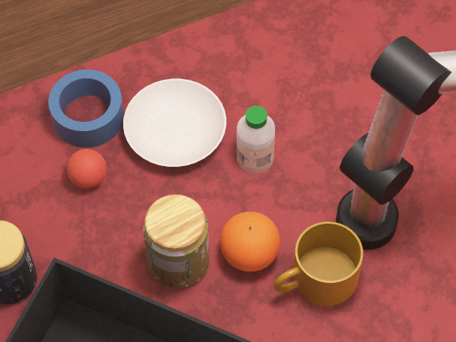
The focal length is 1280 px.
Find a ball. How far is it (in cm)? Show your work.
Position in the image: (86, 168)
Edge pixels: (73, 154), (100, 181)
Size in the image = √((100 − 73)² + (181 − 154)²) = 38 px
True size ≈ 5.5 cm
Depth = focal length × true size ÷ size in the image = 1280 × 5.5 ÷ 38 = 185.3 cm
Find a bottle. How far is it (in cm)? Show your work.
Position in the image: (256, 140)
Edge pixels: (236, 139), (274, 139)
Size in the image = 274 − 236 = 38 px
True size ≈ 5.3 cm
Depth = focal length × true size ÷ size in the image = 1280 × 5.3 ÷ 38 = 178.5 cm
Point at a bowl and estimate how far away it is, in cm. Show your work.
Position in the image: (174, 122)
Edge pixels: (123, 122), (226, 122)
Size in the image = 226 − 123 = 103 px
True size ≈ 15.1 cm
Depth = focal length × true size ÷ size in the image = 1280 × 15.1 ÷ 103 = 187.7 cm
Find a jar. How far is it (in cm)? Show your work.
Position in the image: (177, 241)
Edge pixels: (145, 243), (208, 239)
Size in the image = √((208 − 145)² + (243 − 239)²) = 63 px
True size ≈ 8.3 cm
Depth = focal length × true size ÷ size in the image = 1280 × 8.3 ÷ 63 = 168.6 cm
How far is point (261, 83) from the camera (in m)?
1.949
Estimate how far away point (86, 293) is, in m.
1.723
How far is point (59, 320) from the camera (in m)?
1.758
